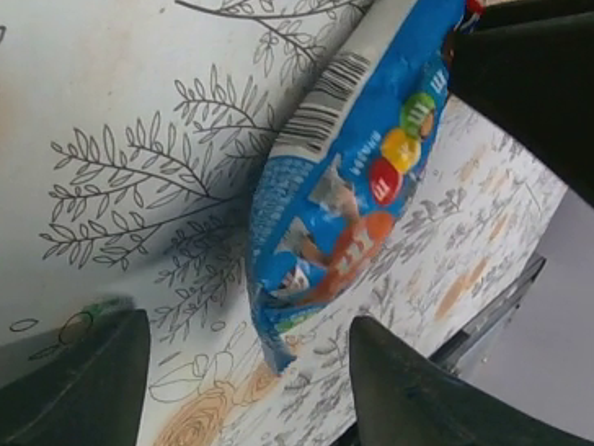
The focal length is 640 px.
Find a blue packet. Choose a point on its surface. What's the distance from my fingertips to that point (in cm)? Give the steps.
Where the fingertips would meet: at (245, 327), depth ≈ 14.9 cm
Blue packet: at (346, 162), depth ≈ 14.0 cm
Ahead = object depth - fingertip depth = 14.0 - 14.9 = -0.9 cm
Right of the fingertips ≈ 2.2 cm
Down from the fingertips ≈ -3.7 cm
Total distance = √(ahead² + right² + down²) = √((-0.9)² + 2.2² + (-3.7)²) = 4.4 cm
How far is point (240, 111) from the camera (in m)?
0.141
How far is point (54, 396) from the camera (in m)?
0.092
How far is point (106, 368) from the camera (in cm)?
11.1
